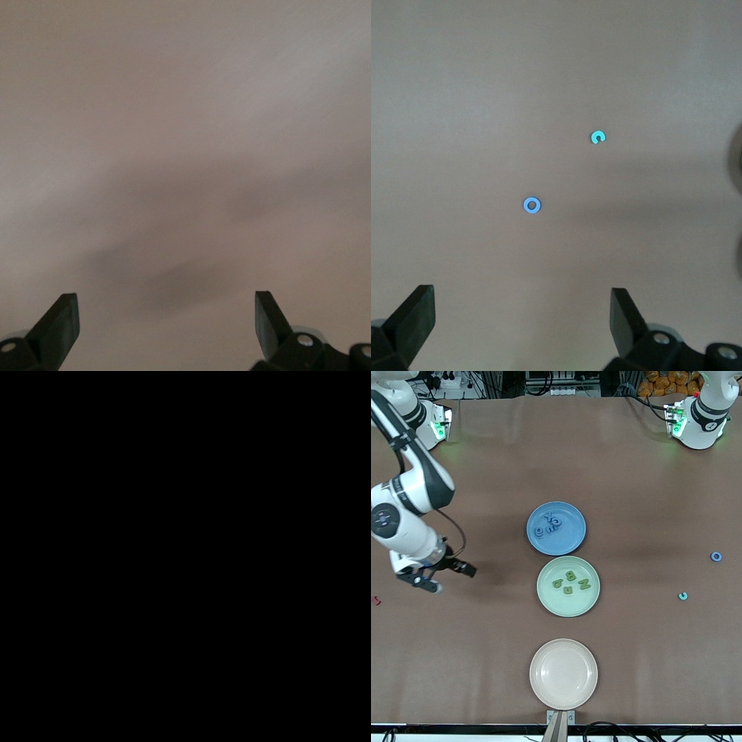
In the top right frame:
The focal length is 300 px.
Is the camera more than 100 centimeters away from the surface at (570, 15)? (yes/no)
no
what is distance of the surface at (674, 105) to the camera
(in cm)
57.3 centimeters, roughly.
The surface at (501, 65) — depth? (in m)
Estimated at 0.551 meters.
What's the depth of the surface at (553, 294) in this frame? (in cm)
Around 63.2 centimeters.
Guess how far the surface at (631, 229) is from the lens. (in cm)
Approximately 61.2 centimeters.
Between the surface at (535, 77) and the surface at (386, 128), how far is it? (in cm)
Best guess: 30.3 centimeters.
